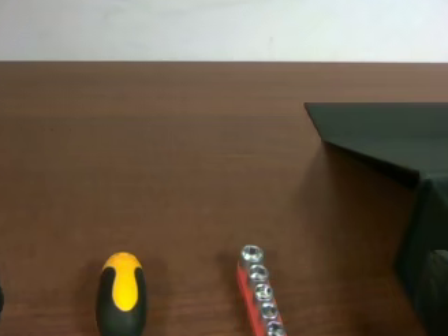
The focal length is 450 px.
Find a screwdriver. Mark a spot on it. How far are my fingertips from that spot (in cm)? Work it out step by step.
Where the fingertips would meet: at (208, 277), depth ~ 9.5 cm
Screwdriver: at (122, 301), depth ~ 25.0 cm
Ahead = object depth - fingertip depth = 25.0 - 9.5 = 15.5 cm
Right of the fingertips ~ -5.0 cm
Down from the fingertips ~ 6.9 cm
Total distance = sqrt(ahead**2 + right**2 + down**2) = sqrt(15.5**2 + (-5.0)**2 + 6.9**2) = 17.7 cm
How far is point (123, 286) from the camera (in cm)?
25.8
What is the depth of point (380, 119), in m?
0.51
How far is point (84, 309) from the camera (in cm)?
27.8
